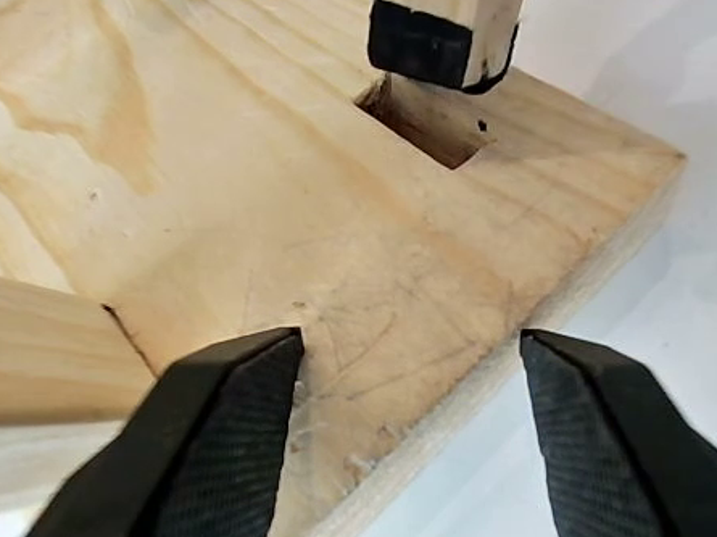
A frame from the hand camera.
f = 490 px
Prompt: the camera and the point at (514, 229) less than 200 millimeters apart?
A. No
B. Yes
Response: B

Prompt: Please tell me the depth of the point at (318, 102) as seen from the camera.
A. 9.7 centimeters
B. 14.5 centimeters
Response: B

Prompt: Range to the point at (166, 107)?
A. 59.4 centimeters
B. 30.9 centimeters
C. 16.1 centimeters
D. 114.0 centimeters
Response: C

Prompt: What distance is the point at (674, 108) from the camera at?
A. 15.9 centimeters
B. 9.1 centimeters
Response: A

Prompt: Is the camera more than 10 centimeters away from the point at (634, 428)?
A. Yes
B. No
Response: B

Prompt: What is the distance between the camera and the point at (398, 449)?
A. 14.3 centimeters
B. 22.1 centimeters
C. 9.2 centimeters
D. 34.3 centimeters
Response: C

